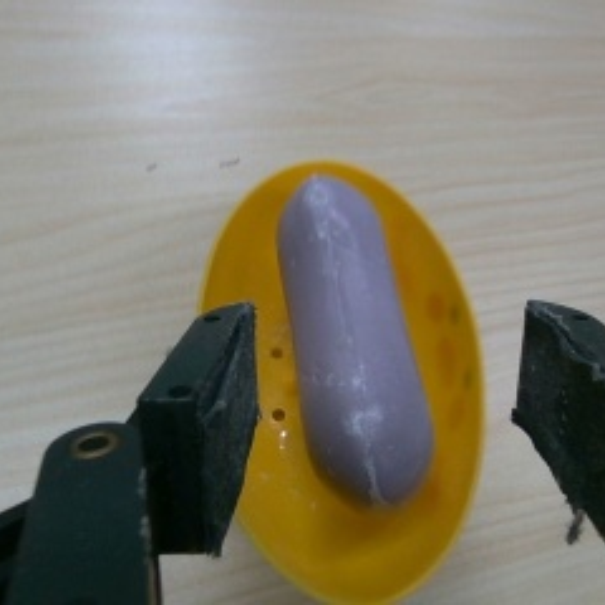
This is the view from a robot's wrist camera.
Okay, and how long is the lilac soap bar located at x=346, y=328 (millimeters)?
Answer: about 88 mm
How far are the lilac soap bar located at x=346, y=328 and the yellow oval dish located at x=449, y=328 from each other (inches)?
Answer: about 1.4 in
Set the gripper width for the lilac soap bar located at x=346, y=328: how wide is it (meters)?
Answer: about 0.030 m
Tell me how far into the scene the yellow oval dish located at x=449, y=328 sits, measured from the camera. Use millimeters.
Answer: about 160 mm
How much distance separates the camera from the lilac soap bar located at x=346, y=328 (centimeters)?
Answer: about 14.0 cm
